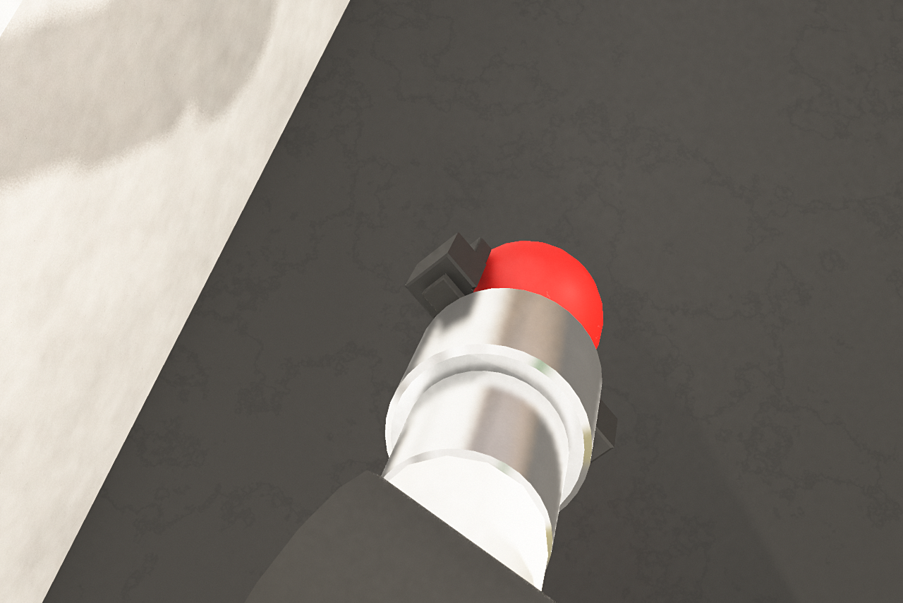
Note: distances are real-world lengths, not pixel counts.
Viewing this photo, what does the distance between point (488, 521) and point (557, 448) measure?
0.076m

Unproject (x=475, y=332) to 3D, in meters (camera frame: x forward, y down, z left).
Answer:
(0.493, 0.011, -0.009)

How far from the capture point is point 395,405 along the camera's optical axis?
492 millimetres

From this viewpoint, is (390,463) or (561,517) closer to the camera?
(390,463)

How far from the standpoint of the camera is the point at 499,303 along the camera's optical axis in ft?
1.701

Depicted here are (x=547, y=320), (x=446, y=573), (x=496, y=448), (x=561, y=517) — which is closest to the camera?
(x=446, y=573)

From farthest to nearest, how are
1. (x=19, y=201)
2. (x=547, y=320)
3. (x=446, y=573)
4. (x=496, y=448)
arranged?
1. (x=19, y=201)
2. (x=547, y=320)
3. (x=496, y=448)
4. (x=446, y=573)

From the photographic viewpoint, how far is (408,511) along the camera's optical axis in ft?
1.185

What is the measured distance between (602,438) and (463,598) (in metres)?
0.225

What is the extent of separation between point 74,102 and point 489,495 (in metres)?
0.376

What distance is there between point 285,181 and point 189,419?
185 millimetres

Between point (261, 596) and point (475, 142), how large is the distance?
689mm

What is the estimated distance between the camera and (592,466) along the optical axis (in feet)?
2.969

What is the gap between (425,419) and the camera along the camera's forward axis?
45.2 cm

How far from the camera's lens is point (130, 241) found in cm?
81.1

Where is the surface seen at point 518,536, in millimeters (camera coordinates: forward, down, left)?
(397, 67, -19)

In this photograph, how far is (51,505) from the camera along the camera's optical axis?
0.836m

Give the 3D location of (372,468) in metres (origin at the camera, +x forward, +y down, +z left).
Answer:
(0.907, 0.108, 0.052)

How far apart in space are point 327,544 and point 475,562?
0.039 metres

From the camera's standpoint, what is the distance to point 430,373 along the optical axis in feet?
1.593

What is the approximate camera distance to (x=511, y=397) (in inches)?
18.21

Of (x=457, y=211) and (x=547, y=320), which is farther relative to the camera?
(x=457, y=211)
